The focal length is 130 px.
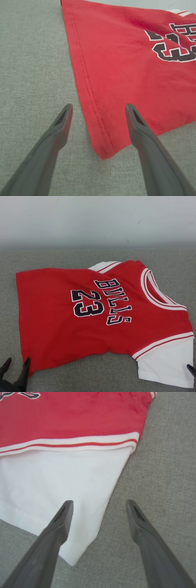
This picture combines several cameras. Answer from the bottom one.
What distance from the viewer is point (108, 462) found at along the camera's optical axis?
0.127m

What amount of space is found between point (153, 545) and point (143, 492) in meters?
0.060

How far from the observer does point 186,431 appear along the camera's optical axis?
130 millimetres

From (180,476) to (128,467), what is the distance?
4.8 centimetres

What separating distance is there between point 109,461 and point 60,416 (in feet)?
0.265

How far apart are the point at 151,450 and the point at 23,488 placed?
13.6 cm

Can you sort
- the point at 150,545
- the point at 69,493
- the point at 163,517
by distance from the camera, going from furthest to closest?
1. the point at 69,493
2. the point at 163,517
3. the point at 150,545

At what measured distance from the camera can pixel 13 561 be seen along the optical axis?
0.136 metres

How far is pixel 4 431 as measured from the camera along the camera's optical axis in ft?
0.510

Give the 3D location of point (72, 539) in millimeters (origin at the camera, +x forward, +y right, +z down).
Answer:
(123, -23, 45)

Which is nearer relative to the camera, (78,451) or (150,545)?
(150,545)

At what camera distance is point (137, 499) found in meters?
0.118

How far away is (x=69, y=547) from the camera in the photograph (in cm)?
12.2

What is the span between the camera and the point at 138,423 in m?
0.130

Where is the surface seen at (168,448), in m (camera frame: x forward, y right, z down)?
(0.127, 0.069, -0.041)

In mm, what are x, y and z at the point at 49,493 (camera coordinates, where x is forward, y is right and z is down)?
(136, -49, 3)

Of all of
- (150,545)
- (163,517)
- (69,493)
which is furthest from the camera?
(69,493)

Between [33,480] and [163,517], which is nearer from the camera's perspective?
[163,517]

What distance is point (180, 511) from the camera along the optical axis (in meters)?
0.109

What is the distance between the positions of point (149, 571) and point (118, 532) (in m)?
0.051

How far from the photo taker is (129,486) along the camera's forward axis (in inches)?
4.81
